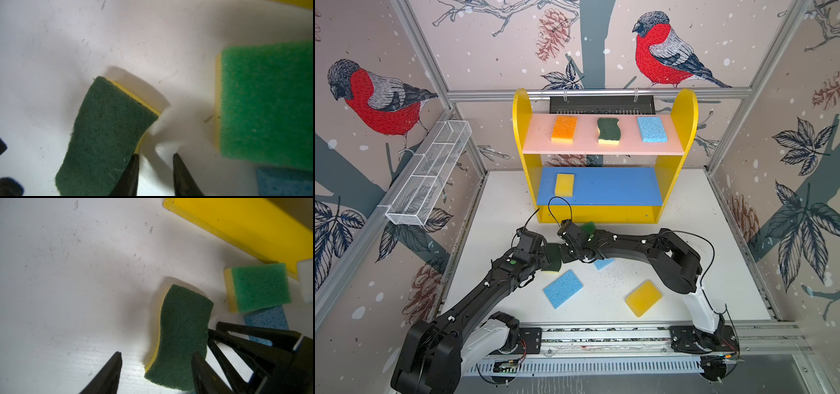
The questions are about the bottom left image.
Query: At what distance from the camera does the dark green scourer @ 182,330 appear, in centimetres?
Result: 13.6 cm
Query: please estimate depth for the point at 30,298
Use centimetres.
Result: 12.2 cm
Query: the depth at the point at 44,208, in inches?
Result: 5.1 in
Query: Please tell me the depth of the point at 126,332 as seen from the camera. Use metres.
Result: 0.143 m
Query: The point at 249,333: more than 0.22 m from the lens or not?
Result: no
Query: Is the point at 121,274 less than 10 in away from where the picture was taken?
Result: yes
